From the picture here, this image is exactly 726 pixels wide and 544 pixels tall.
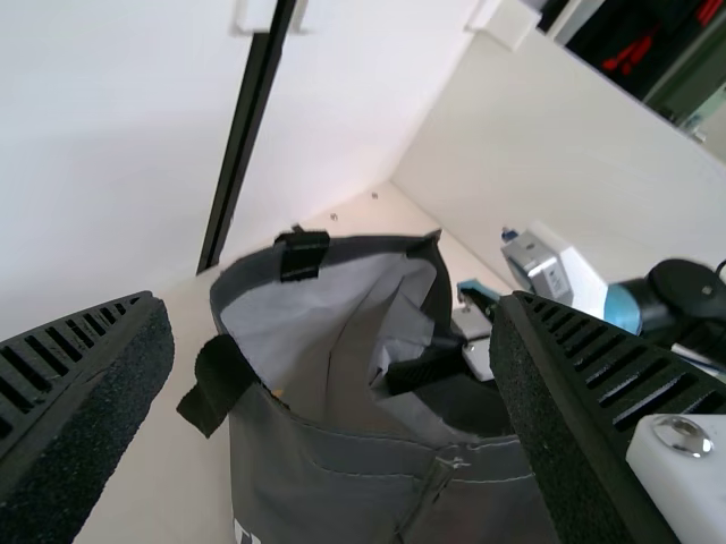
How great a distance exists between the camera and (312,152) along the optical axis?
62.7 centimetres

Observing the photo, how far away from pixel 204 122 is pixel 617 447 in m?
0.431

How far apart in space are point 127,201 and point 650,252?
783mm

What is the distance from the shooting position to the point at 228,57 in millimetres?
385

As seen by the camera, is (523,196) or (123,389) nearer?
(123,389)

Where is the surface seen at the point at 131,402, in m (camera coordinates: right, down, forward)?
(-0.050, 0.030, 0.094)

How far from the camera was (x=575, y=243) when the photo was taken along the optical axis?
0.809m

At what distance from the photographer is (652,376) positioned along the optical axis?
0.078 meters

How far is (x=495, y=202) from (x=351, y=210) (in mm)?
282

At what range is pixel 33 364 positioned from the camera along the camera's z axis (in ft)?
0.267

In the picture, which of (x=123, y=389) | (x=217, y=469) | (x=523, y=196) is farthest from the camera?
(x=523, y=196)

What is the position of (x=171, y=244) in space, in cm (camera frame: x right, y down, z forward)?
(-22.4, -2.4, 51.8)

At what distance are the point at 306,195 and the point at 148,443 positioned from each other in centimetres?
41.6

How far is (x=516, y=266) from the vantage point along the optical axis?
32.2cm

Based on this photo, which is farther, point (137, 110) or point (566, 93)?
point (566, 93)

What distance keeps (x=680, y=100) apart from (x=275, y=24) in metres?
2.121

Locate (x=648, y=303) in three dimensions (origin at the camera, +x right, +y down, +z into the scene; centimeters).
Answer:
(23.3, 3.1, 35.8)

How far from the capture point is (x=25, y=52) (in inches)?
10.29

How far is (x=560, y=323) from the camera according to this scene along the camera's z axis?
97mm

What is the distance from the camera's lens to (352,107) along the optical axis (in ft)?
2.042

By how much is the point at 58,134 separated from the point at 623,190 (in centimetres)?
77.1

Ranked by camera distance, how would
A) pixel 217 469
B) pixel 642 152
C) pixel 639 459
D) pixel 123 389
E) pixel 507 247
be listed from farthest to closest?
1. pixel 642 152
2. pixel 217 469
3. pixel 507 247
4. pixel 123 389
5. pixel 639 459

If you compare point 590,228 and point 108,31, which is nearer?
point 108,31
